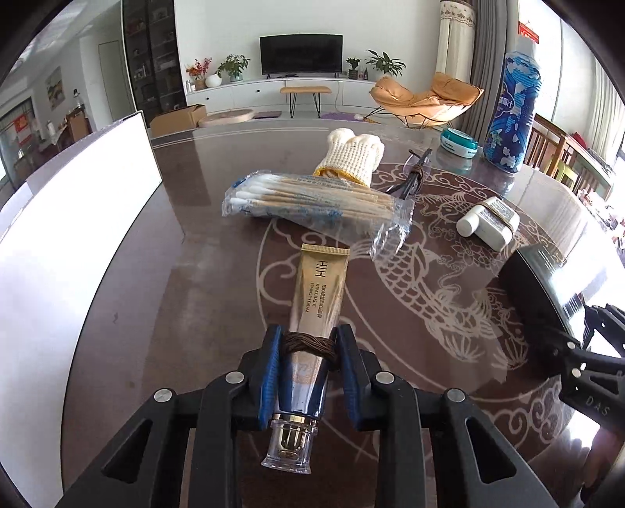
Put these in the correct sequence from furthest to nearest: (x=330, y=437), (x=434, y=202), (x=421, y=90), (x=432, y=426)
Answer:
1. (x=421, y=90)
2. (x=434, y=202)
3. (x=330, y=437)
4. (x=432, y=426)

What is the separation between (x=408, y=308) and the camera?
135 millimetres

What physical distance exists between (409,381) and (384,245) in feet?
0.300

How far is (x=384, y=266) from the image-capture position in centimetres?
15.5

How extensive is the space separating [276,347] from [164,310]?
95 mm

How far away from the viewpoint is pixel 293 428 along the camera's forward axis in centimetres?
7.8

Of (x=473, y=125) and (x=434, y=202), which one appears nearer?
(x=434, y=202)

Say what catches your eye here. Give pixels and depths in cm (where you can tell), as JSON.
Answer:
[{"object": "gold cream tube", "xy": [316, 289], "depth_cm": 12.2}, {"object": "white container", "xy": [70, 242]}, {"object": "knitted glove", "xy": [351, 156], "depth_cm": 19.0}]

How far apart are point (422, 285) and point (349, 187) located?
0.087 meters

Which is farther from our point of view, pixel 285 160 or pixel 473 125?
pixel 473 125

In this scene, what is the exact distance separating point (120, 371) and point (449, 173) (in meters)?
0.388

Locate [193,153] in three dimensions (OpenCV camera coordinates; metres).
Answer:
(-0.165, -0.172, 0.294)

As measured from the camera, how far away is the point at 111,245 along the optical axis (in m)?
0.169

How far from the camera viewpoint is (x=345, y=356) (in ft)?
0.293

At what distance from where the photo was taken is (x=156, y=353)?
4.78 inches

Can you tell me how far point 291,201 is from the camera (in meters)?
0.166

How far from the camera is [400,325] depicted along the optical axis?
128 mm

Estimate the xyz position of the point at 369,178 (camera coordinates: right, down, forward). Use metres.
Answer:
(0.053, -0.079, 0.191)
